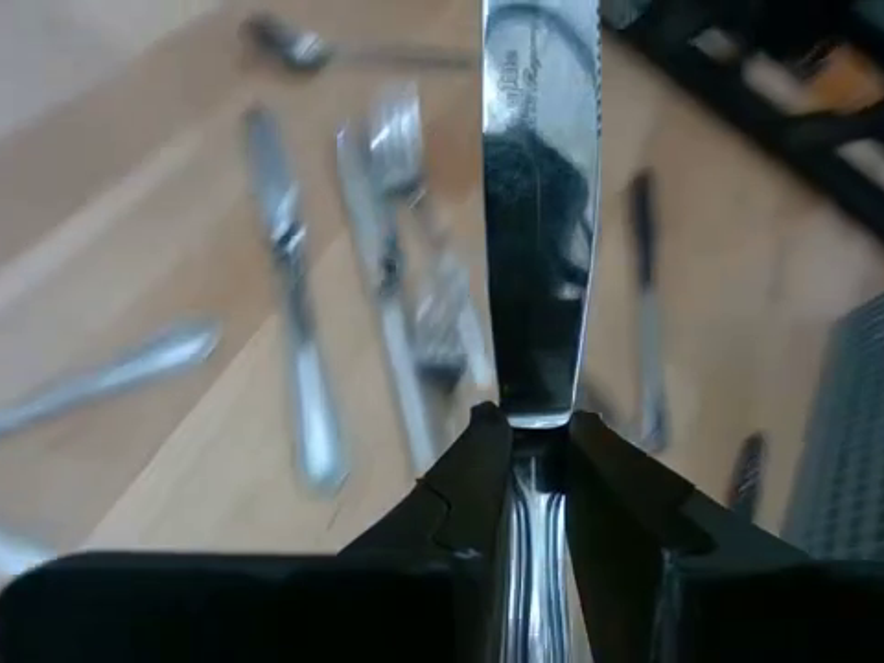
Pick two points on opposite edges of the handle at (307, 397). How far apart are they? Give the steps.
Real size ≈ 8.8 cm
Endpoints: (287, 310), (330, 493)
Size in the image = √((330 - 287)² + (493 - 310)²) = 188 px
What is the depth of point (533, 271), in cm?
9.1
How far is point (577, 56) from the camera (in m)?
0.087
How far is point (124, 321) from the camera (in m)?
0.250
